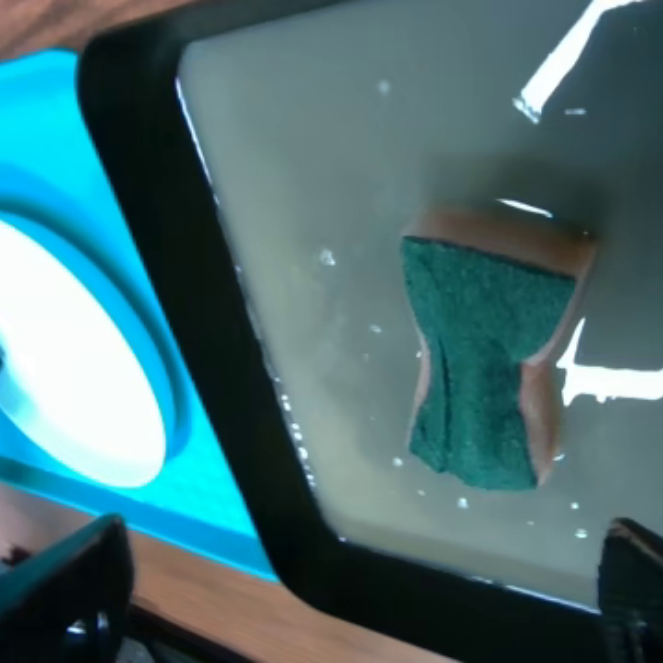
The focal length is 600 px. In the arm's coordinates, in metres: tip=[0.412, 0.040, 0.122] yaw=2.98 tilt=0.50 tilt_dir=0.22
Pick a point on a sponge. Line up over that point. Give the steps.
Sponge: at (498, 267)
Going straight down, the gripper lands at: (524, 273)
Offset right in the image ≈ -0.007 m
Offset up in the image ≈ 0.001 m
Image right, in the arm's axes = (cos(yaw), sin(yaw)) = (cos(2.98), sin(2.98)) = (-0.987, 0.161)
Image up, in the arm's axes = (-sin(yaw), cos(yaw)) = (-0.161, -0.987)
Move = offset right × image right + offset up × image up = -0.007 × (-0.987, 0.161) + 0.001 × (-0.161, -0.987) = (0.007, -0.002) m
New position = tip + move = (0.412, 0.040) + (0.007, -0.002) = (0.419, 0.038) m
Distance to move = √(0.007² + (-0.002)²) = 0.007 m
Lined up to begin with (within 0.02 m)? 0.007 < 0.02, so yes
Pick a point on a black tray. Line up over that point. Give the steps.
Black tray: at (465, 617)
Going straight down, the gripper lands at: (524, 273)
Offset right in the image ≈ -0.001 m
Offset up in the image ≈ -0.190 m
Image right, in the arm's axes = (cos(yaw), sin(yaw)) = (cos(2.98), sin(2.98)) = (-0.987, 0.161)
Image up, in the arm's axes = (-sin(yaw), cos(yaw)) = (-0.161, -0.987)
Move = offset right × image right + offset up × image up = -0.001 × (-0.987, 0.161) + (-0.190) × (-0.161, -0.987) = (0.032, 0.187) m
New position = tip + move = (0.412, 0.040) + (0.032, 0.187) = (0.444, 0.227) m
Distance to move = √(0.032² + 0.187²) = 0.190 m
Lined up to begin with (within 0.02 m)? 0.190 ≥ 0.02, so no
